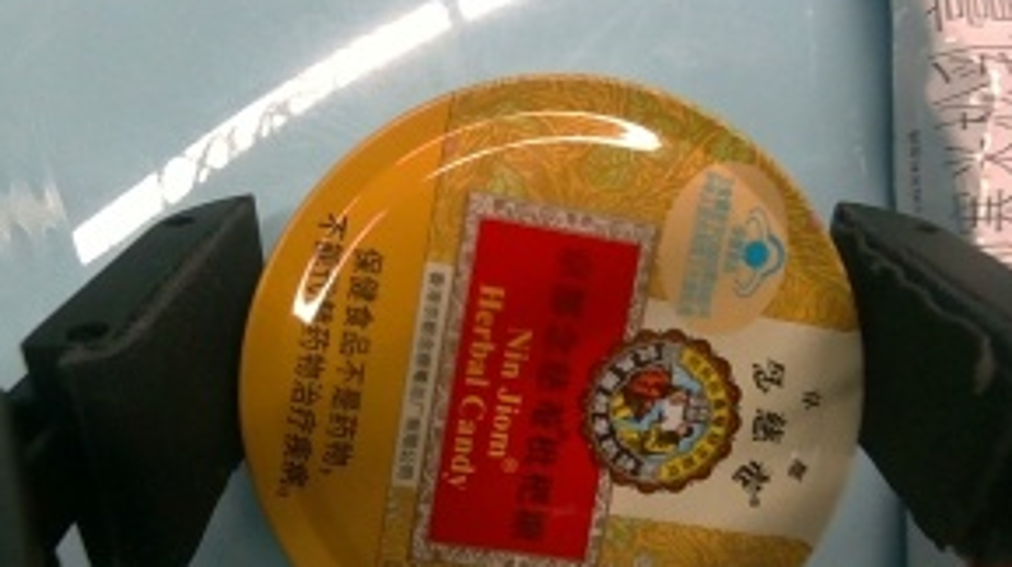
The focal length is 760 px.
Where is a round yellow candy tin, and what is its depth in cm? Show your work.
Position in the image: (548, 393)
Edges: (243, 386), (859, 386)
Size in pixels = 859 - 243 = 616 px
Actual size: about 6.1 cm
Depth = focal length * actual size / size in pixels = 760 * 6.1 / 616 = 7.5 cm
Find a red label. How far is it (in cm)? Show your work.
Position in the image: (548, 292)
Edges: (503, 550), (559, 233)
Size in pixels = sqrt((559 - 503)^2 + (550 - 233)^2) = 322 px
Actual size: about 3.2 cm
Depth = focal length * actual size / size in pixels = 760 * 3.2 / 322 = 7.6 cm
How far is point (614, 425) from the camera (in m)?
0.08
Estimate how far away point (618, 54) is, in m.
0.11
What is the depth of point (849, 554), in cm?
11.5
